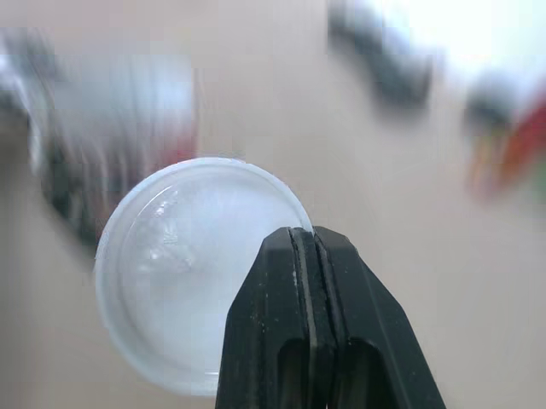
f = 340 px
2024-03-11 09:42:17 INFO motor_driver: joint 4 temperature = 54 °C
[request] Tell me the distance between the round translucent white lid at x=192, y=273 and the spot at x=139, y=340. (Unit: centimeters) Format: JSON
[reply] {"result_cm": 2.5}
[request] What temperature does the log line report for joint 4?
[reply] 54 °C
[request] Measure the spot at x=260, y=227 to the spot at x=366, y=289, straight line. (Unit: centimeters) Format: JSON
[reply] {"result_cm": 5.3}
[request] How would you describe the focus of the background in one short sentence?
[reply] The background is strongly blurred and out of focus.
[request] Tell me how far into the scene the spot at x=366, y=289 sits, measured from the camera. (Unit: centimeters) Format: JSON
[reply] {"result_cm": 6.6}
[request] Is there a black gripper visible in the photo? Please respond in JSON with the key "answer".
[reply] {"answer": "yes"}
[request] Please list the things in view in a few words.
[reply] Black gripper, round white lid, blurred clear container, blurred dark and colorful items
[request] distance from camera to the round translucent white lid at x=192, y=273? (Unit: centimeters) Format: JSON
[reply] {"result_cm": 10.9}
